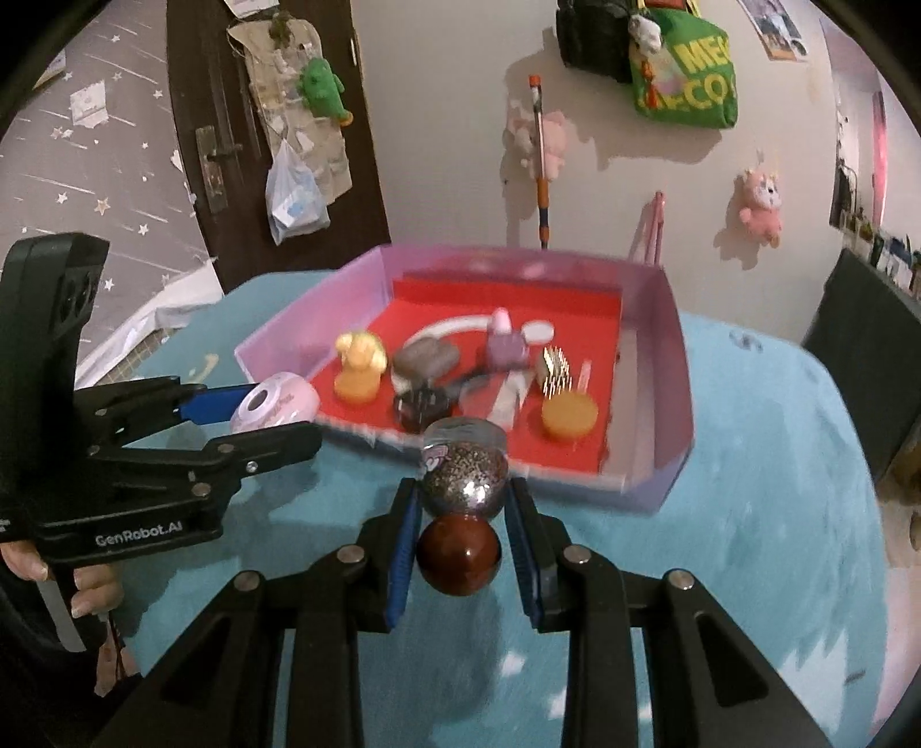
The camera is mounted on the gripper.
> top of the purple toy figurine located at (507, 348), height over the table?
About 0.8 in
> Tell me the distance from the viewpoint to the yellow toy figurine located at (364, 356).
About 10.8 in
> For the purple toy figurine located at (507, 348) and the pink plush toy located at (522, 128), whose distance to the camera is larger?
The pink plush toy
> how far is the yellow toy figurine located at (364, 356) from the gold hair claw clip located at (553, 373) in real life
About 5.8 in
